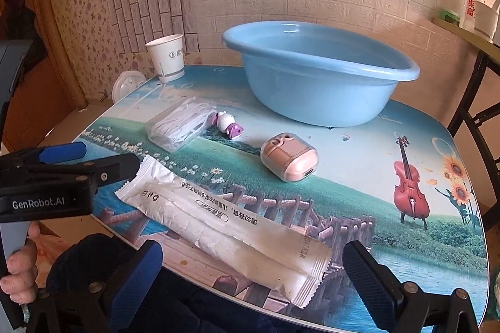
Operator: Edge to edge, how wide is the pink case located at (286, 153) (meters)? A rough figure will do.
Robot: I'd estimate 0.05 meters.
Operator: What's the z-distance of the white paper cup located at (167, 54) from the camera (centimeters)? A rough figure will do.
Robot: 32 centimeters from the camera.
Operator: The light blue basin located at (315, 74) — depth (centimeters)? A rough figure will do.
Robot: Close to 17 centimeters.
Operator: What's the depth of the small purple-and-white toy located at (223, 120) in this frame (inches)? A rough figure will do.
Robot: Its depth is about 9 inches.
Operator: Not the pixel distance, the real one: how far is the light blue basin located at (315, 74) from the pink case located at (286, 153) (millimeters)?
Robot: My estimate is 76 millimeters.
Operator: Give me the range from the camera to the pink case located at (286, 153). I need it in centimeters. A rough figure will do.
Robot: It's roughly 17 centimeters from the lens.
